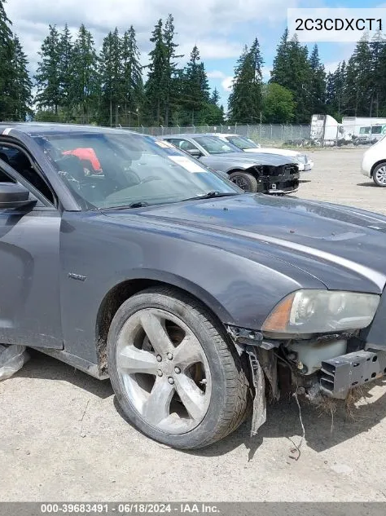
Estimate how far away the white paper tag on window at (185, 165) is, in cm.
406.6
